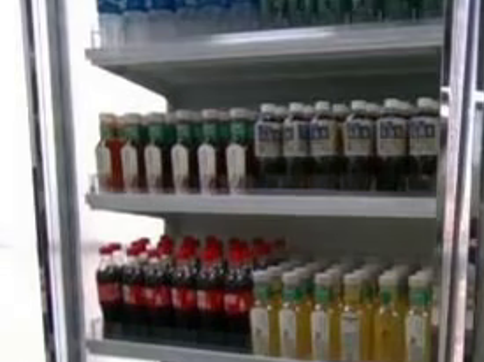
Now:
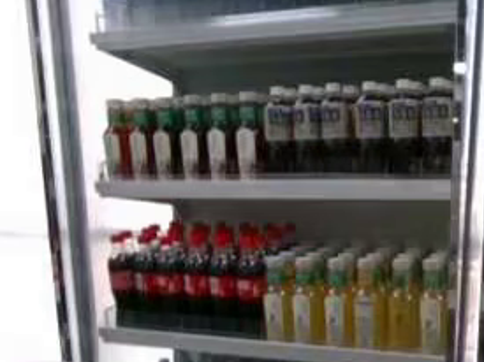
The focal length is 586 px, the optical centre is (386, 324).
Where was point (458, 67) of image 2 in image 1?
[444, 88]
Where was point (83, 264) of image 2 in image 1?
[72, 276]
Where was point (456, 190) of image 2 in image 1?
[442, 209]
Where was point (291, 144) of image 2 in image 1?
[280, 161]
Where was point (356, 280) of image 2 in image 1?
[342, 295]
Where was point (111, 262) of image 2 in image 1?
[100, 274]
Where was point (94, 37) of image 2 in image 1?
[89, 53]
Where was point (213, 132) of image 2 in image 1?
[204, 148]
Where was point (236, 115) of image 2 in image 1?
[227, 131]
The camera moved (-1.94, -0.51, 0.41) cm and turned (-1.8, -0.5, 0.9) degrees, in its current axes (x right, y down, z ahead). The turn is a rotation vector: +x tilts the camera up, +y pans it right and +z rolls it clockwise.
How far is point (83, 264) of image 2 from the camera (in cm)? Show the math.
In image 1: (72, 276)
Lens distortion: small
With the camera's turn undone = (72, 276) rotated by (1.8, 0.5, -0.9) degrees = (77, 263)
Shift in x = 77 − 83 = -6 px, too small to triangulate
Estimated depth ≈ 221.0 cm
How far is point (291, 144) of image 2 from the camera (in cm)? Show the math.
In image 1: (280, 161)
Lens distortion: small
With the camera's turn undone = (280, 161) rotated by (1.8, 0.5, -0.9) degrees = (282, 143)
Shift in x = 282 − 291 = -9 px, too small to triangulate
Estimated depth ≈ 127.4 cm
